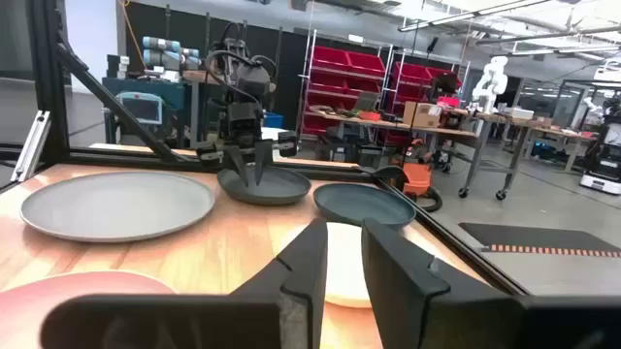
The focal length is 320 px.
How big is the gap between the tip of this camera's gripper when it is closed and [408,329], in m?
0.046

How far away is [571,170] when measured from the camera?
487.6 centimetres

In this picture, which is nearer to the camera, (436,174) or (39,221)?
(39,221)

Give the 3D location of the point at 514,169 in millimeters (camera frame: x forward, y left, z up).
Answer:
(3322, -2169, 67)

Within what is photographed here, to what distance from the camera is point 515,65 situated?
484.8 centimetres

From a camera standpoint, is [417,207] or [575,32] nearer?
[417,207]

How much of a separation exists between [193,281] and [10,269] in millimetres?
183

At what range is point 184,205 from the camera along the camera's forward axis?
1.637 ft

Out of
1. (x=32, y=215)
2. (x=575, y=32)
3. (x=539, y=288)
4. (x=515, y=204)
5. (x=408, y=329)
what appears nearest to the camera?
(x=408, y=329)

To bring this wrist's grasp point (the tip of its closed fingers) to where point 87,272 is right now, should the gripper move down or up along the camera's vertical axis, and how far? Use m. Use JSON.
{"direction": "down", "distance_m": 0.077}

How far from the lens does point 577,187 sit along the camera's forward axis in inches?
165.17

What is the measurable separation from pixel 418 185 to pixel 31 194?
2818 millimetres

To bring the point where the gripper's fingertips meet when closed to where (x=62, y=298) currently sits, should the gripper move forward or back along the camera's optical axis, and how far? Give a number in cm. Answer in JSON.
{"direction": "forward", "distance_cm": 17.9}

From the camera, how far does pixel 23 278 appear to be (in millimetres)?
309

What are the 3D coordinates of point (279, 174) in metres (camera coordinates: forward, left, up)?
(0.690, 0.070, 0.001)

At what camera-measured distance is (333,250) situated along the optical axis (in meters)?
0.437

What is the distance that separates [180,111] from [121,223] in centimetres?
211.9

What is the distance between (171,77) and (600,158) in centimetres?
543.2

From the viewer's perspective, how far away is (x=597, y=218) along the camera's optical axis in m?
3.184

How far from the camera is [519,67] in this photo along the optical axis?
4.845 metres

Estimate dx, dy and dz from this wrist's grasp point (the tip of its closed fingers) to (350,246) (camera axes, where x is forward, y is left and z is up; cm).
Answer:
(34.9, -4.7, -8.6)

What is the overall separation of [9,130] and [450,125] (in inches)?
177.90

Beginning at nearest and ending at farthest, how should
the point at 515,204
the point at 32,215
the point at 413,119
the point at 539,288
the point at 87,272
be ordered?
1. the point at 87,272
2. the point at 32,215
3. the point at 539,288
4. the point at 413,119
5. the point at 515,204

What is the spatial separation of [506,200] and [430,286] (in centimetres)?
389.4

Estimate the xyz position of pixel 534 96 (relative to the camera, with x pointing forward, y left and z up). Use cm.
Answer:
(483.9, -346.9, 123.2)

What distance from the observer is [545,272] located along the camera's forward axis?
2049 mm

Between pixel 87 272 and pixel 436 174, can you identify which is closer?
pixel 87 272
